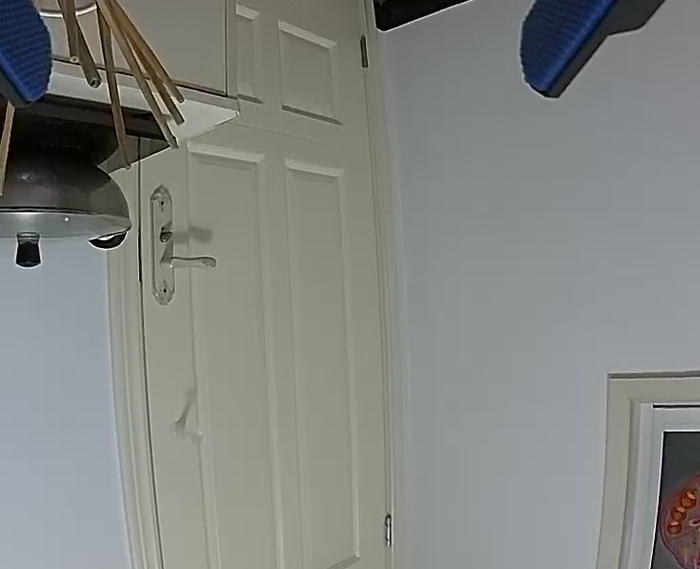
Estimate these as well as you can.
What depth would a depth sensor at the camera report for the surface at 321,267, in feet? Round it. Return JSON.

{"result_ft": 5}

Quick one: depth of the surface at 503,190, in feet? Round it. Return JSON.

{"result_ft": 5}

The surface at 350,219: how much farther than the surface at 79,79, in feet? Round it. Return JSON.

{"result_ft": 4}

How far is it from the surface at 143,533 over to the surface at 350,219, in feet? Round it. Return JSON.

{"result_ft": 3}

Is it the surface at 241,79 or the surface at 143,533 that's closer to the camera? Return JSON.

{"result": "surface at 143,533"}

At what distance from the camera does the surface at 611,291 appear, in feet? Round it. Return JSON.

{"result_ft": 5}

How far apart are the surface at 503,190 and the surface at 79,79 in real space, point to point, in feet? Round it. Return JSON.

{"result_ft": 4}

